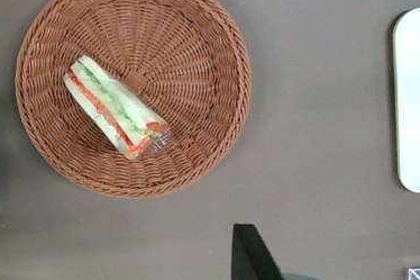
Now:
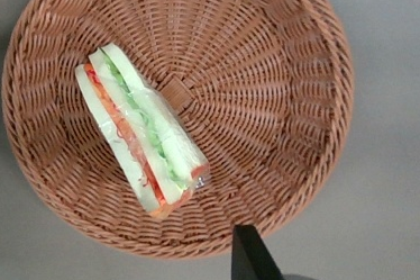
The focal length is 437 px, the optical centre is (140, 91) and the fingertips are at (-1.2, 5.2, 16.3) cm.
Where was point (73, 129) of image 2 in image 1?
[70, 121]
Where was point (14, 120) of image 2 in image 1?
[28, 119]
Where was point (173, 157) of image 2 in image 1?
[134, 117]
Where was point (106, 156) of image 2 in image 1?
[97, 135]
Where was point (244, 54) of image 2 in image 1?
[174, 44]
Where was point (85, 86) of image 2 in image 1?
[71, 86]
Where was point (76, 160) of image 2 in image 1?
[77, 141]
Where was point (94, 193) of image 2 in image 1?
[94, 162]
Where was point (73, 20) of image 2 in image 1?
[55, 45]
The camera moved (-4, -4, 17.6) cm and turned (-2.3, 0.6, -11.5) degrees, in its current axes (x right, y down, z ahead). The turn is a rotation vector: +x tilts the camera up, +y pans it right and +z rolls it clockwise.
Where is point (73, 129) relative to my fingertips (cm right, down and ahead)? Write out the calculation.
Same point in image 1: (70, 121)
Lens distortion: small
Corrected for the turn = (70, 121) rotated by (2.3, -0.6, 11.5) degrees = (63, 89)
Parallax in y = 89 − 129 = -40 px
Pixels from centre = 89 − 91 = -2 px
Depth = (focal length × move down − pixels from centre × move ahead) / parallax = (437 × (-4) − (-2) × 17.6) / (-40) = (-1748 − (-35.2)) / (-40) = -1712.8 / (-40) = 42.8 cm
Right of the camera = (x − centre x) × depth / focal length = (73 − 140) × 42.8 / 437 = -6.6 cm
Down from the camera = (y − centre y) × depth / focal length = (129 − 91) × 42.8 / 437 = 3.7 cm
Offset = (right, down, depth) − fingertips = (-6.6, 3.7, 42.8) − (-1.2, 5.2, 16.3) = (-5.4, -1.5, 26.5) cm
If I closed now, would that point be between the fingertips? no
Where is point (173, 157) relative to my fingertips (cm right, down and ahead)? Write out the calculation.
Same point in image 1: (134, 117)
Lens distortion: small
Corrected for the turn = (134, 117) rotated by (2.3, -0.6, 11.5) degrees = (126, 97)
Parallax in y = 97 − 157 = -60 px
Pixels from centre = 97 − 91 = 6 px
Depth = (focal length × move down − pixels from centre × move ahead) / parallax = (437 × (-4) − 6 × 17.6) / (-60) = (-1748 − 105.6) / (-60) = -1853.6 / (-60) = 30.9 cm
Right of the camera = (x − centre x) × depth / focal length = (173 − 140) × 30.9 / 437 = 2.3 cm
Down from the camera = (y − centre y) × depth / focal length = (157 − 91) × 30.9 / 437 = 4.7 cm
Offset = (right, down, depth) − fingertips = (2.3, 4.7, 30.9) − (-1.2, 5.2, 16.3) = (3.5, -0.5, 14.6) cm
If I closed now, would that point be between the fingertips? no
